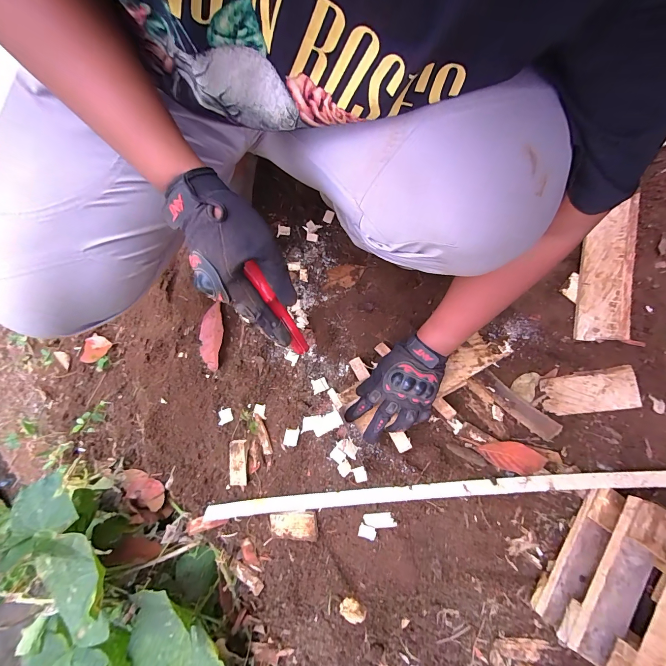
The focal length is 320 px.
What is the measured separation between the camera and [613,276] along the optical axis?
58.9cm

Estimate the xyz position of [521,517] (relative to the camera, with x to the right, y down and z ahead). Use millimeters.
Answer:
(345, 337, 583)

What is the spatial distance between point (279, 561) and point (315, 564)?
75mm

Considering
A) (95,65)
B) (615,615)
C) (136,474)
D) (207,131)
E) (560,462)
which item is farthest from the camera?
(136,474)

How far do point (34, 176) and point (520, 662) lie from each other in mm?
997

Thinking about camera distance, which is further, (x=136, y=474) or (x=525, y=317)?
(x=136, y=474)

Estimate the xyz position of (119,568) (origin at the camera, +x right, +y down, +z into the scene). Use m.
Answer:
(-0.410, 0.453, 0.613)

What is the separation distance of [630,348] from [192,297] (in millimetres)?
886

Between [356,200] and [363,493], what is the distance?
523 millimetres

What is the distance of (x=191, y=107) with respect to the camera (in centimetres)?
33.7

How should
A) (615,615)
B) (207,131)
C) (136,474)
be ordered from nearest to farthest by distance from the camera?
(207,131) < (615,615) < (136,474)

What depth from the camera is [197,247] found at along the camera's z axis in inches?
11.88

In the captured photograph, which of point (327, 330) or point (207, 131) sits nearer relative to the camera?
point (207, 131)

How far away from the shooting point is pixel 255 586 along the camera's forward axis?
65.5 centimetres

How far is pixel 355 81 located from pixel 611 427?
0.712m

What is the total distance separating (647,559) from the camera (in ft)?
1.572

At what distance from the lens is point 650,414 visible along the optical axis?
0.590 meters

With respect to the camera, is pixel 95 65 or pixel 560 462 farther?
pixel 560 462

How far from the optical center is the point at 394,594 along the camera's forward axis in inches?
23.60

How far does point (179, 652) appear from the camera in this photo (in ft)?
1.964

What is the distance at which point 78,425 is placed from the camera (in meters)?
0.773

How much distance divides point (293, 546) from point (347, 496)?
149 millimetres

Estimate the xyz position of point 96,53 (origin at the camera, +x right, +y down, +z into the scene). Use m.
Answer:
(-0.189, -0.222, 0.254)
